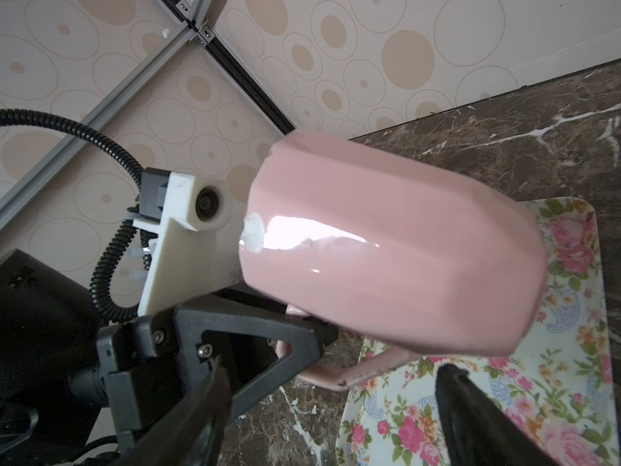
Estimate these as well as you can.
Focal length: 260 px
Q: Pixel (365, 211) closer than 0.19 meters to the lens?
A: yep
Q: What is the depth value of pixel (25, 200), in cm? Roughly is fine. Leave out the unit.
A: 54
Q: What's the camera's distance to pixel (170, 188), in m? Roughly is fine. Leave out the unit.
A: 0.16
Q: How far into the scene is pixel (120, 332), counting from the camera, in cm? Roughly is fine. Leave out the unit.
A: 14
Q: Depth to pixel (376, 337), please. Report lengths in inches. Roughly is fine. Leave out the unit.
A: 4
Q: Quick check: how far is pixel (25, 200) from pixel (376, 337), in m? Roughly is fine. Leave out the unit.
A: 0.71
